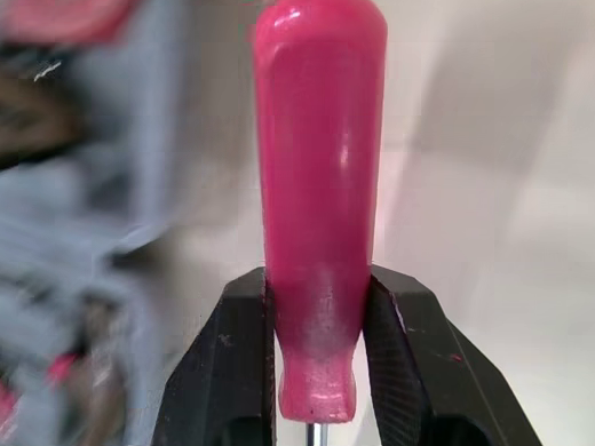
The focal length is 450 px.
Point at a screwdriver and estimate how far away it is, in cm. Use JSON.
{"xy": [319, 142], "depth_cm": 7.2}
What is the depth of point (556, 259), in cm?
9.9
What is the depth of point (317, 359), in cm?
9.5
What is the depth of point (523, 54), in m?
0.091
